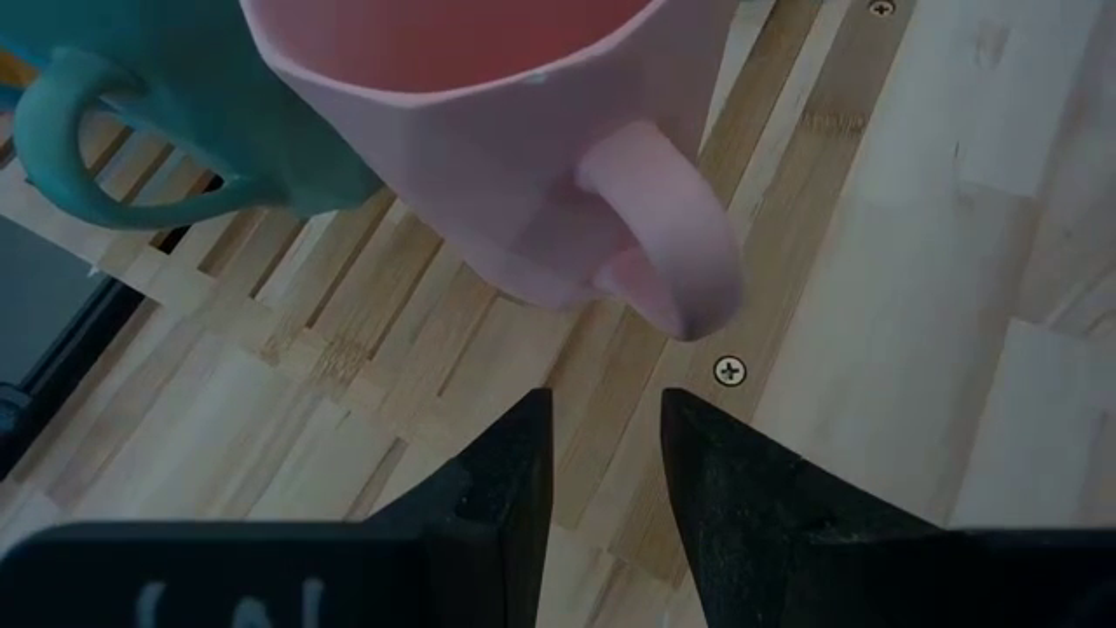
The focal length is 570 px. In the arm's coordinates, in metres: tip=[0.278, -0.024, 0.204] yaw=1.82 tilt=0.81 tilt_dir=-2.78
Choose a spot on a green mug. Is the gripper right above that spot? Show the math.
Green mug: pixel (157, 58)
Spot straight below the gripper: (622, 467)
Offset right in the image: about -0.096 m
Offset up in the image: about 0.077 m
Image right, in the arm's axes = (cos(yaw), sin(yaw)) = (cos(1.82), sin(1.82)) = (-0.247, 0.969)
Image up, in the arm's axes = (-sin(yaw), cos(yaw)) = (-0.969, -0.247)
Move = offset right * image right + offset up * image up = -0.096 * (-0.247, 0.969) + 0.077 * (-0.969, -0.247) = (-0.051, -0.112) m
New position = tip + move = (0.278, -0.024) + (-0.051, -0.112) = (0.227, -0.136) m
Length of the move = sqrt((-0.051)^2 + (-0.112)^2) = 0.123 m
Lined up (within 0.02 m)? 0.123 >= 0.02, so no
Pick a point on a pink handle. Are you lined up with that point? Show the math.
Pink handle: pixel (672, 215)
Spot straight below the gripper: (622, 467)
Offset right in the image: about 0.011 m
Offset up in the image: about 0.017 m
Image right, in the arm's axes = (cos(yaw), sin(yaw)) = (cos(1.82), sin(1.82)) = (-0.247, 0.969)
Image up, in the arm's axes = (-sin(yaw), cos(yaw)) = (-0.969, -0.247)
Move = offset right * image right + offset up * image up = 0.011 * (-0.247, 0.969) + 0.017 * (-0.969, -0.247) = (-0.019, 0.006) m
New position = tip + move = (0.278, -0.024) + (-0.019, 0.006) = (0.259, -0.018) m
Length of the move = sqrt((-0.019)^2 + 0.006^2) = 0.01992 m
Lined up (within 0.02 m)? 0.01992 < 0.02, so yes
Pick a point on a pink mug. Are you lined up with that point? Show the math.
Pink mug: pixel (517, 105)
Spot straight below the gripper: (622, 467)
Offset right in the image: about -0.008 m
Offset up in the image: about 0.026 m
Image right, in the arm's axes = (cos(yaw), sin(yaw)) = (cos(1.82), sin(1.82)) = (-0.247, 0.969)
Image up, in the arm's axes = (-sin(yaw), cos(yaw)) = (-0.969, -0.247)
Move = offset right * image right + offset up * image up = -0.008 * (-0.247, 0.969) + 0.026 * (-0.969, -0.247) = (-0.023, -0.014) m
New position = tip + move = (0.278, -0.024) + (-0.023, -0.014) = (0.255, -0.038) m
Length of the move = sqrt((-0.023)^2 + (-0.014)^2) = 0.027 m
Lined up (within 0.02 m)? 0.027 >= 0.02, so no
